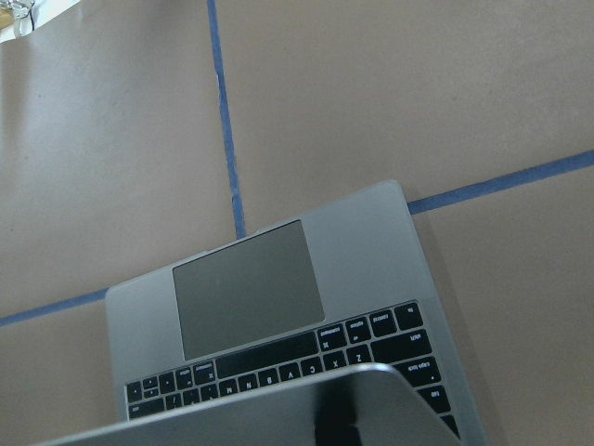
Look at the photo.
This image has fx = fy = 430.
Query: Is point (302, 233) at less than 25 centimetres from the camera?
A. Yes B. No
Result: B
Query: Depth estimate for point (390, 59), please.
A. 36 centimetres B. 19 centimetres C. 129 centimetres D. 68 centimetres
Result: A
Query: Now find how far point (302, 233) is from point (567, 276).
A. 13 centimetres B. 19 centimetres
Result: B
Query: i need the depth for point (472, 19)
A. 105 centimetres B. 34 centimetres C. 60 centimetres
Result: B
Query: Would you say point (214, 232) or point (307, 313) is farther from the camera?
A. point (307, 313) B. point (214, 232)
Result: B
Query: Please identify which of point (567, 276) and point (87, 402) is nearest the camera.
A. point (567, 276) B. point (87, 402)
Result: A
